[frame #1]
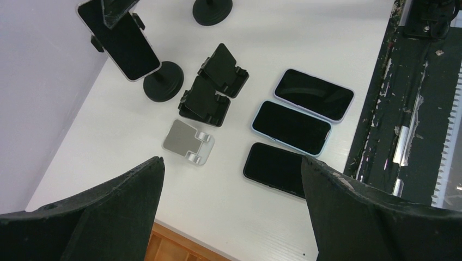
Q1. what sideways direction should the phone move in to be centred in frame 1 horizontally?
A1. left

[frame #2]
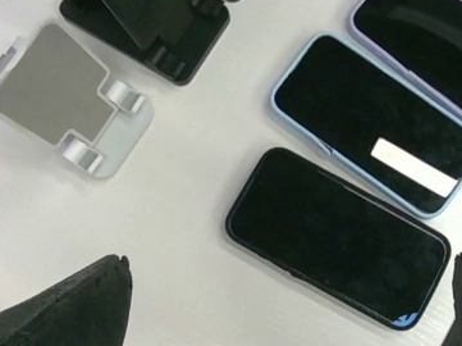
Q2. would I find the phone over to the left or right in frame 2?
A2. right

